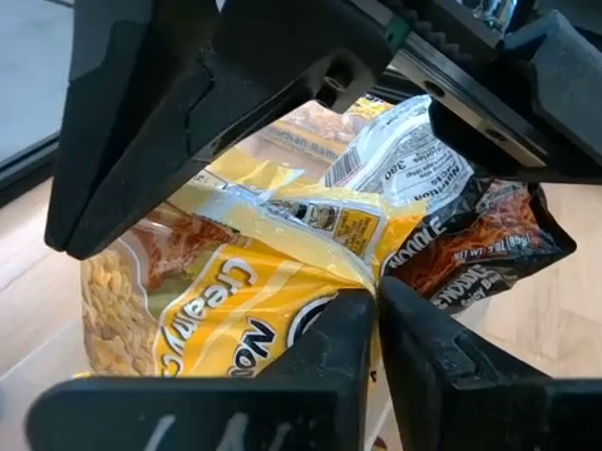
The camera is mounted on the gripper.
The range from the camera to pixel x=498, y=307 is 262 millimeters.
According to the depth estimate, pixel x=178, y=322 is 112 millimeters from the camera.
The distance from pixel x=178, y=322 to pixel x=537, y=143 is 102 millimeters.
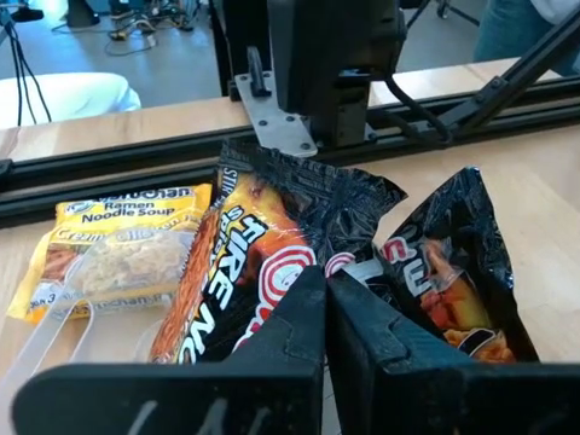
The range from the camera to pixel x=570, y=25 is 356 millimeters.
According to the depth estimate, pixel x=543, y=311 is 270 millimeters from the camera.
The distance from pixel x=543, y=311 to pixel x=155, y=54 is 2778 millimeters.
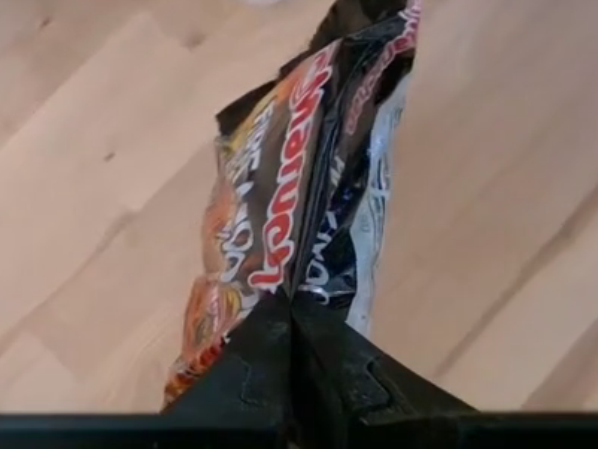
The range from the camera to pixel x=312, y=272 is 106 millimeters.
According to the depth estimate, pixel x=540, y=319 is 284 millimeters from the camera.
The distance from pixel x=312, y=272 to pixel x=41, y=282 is 225 millimeters.
